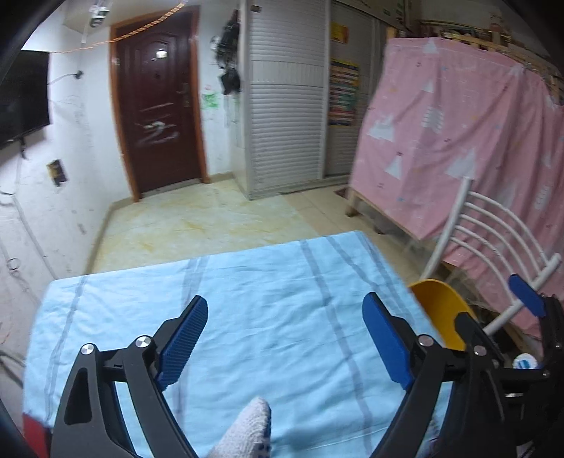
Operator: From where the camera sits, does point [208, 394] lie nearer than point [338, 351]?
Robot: Yes.
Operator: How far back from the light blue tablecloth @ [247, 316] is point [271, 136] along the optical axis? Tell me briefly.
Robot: 56.2 inches more distance.
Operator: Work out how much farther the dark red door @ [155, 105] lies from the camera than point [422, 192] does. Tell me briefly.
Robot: Around 18.1 inches deeper.
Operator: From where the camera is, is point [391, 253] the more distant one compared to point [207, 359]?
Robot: Yes.
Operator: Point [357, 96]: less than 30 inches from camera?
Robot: No.
